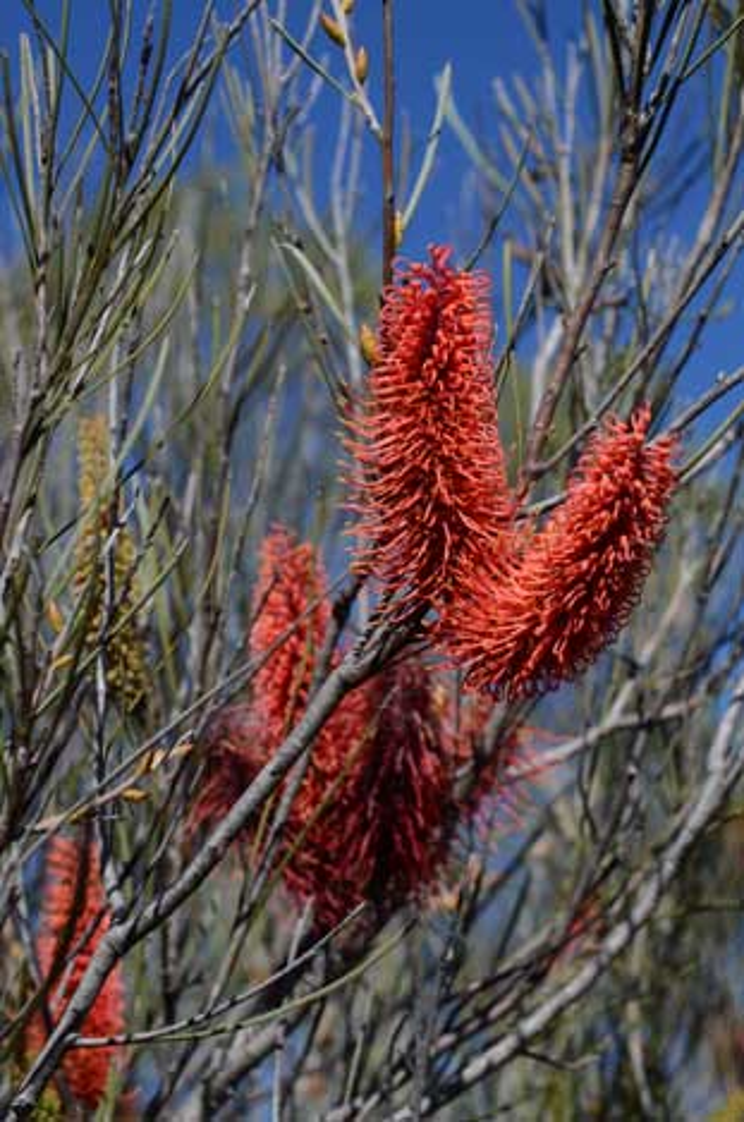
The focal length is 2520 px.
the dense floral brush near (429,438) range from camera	790 mm
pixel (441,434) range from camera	790 mm
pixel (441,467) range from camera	790 mm
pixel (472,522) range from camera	795 mm
